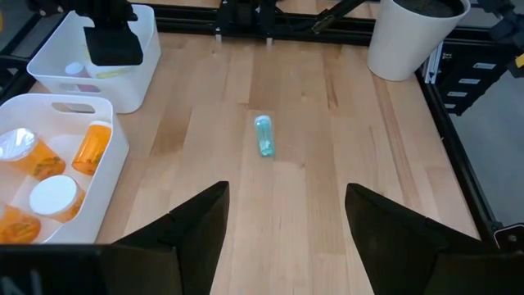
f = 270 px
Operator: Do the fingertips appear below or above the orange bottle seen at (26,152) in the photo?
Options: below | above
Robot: below
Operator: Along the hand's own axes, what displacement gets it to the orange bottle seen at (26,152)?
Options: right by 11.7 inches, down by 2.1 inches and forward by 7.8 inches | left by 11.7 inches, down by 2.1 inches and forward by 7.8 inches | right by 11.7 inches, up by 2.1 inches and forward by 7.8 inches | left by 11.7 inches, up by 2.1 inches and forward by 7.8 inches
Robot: left by 11.7 inches, down by 2.1 inches and forward by 7.8 inches
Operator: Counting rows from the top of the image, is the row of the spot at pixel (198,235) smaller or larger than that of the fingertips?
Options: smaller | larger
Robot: larger
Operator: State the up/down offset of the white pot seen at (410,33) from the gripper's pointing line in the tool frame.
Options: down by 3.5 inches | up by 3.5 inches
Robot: up by 3.5 inches
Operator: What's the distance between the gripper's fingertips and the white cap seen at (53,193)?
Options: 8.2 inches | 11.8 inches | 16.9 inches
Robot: 11.8 inches
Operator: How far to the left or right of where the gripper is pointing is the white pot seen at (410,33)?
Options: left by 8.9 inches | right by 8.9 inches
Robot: right by 8.9 inches
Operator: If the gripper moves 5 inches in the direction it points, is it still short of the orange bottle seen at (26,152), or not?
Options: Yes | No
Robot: Yes
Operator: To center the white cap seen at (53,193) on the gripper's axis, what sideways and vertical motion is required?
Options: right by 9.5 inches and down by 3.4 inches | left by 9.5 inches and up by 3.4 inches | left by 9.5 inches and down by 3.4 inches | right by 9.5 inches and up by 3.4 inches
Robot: left by 9.5 inches and down by 3.4 inches
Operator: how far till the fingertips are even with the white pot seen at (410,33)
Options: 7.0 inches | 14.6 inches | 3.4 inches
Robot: 14.6 inches
